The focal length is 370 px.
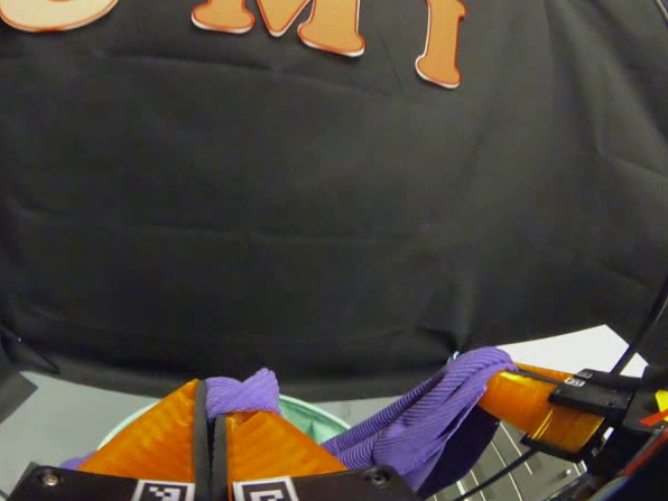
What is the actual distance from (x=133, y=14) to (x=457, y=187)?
2.489 ft

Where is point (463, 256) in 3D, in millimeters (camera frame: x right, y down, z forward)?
(315, 20, 824)

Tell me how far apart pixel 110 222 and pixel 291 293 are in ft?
1.445

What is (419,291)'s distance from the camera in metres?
0.880

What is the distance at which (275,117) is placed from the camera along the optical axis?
61.1 centimetres

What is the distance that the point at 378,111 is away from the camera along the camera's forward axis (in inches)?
26.87

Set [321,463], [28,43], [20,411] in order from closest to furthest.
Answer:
[321,463] < [28,43] < [20,411]

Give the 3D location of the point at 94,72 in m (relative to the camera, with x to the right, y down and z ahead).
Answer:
(-0.391, -0.359, 0.446)

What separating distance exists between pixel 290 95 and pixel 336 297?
20.72 inches

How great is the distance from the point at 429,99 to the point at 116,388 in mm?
1156

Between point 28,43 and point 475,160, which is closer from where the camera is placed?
point 28,43

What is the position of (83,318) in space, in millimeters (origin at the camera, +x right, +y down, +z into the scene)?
(-579, 204, 689)

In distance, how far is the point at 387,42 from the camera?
0.628 meters

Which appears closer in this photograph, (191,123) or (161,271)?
(191,123)

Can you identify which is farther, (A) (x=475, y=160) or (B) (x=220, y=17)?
(A) (x=475, y=160)

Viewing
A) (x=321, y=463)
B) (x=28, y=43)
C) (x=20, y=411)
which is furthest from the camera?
(x=20, y=411)

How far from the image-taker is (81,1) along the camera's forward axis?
0.363m

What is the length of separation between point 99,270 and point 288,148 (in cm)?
49.4

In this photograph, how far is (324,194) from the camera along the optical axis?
0.728m

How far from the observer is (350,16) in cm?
57.0

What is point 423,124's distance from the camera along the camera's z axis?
714 mm

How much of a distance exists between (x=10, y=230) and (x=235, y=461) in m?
0.798

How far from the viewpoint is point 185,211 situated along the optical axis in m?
0.639
